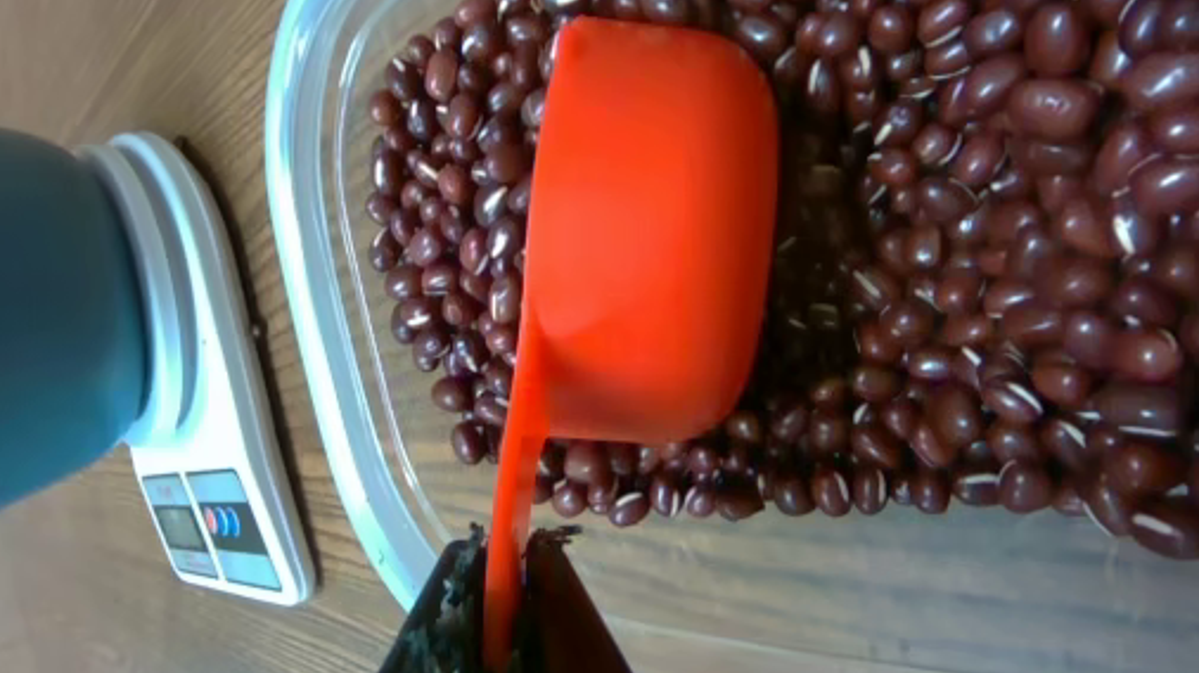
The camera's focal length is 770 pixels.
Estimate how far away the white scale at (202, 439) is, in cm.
34.4
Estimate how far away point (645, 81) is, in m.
0.10
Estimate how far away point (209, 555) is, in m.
0.37
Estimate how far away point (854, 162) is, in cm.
11.2
